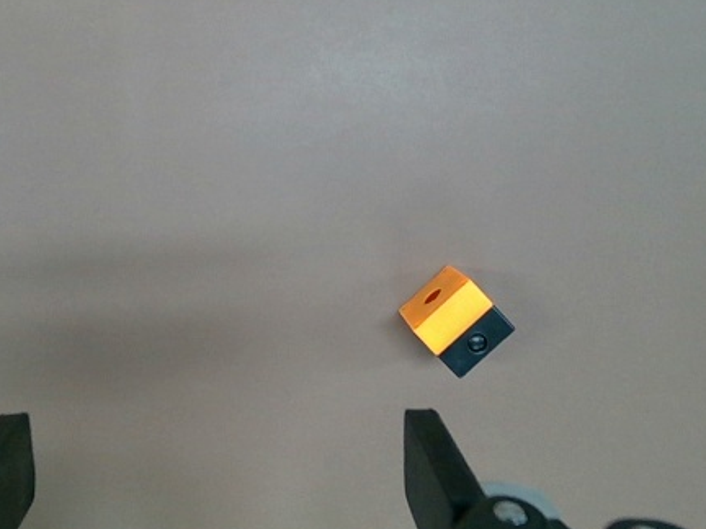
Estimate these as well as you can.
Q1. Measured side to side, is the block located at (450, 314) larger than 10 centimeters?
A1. No.

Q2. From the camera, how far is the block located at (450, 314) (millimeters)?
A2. 584 millimeters.

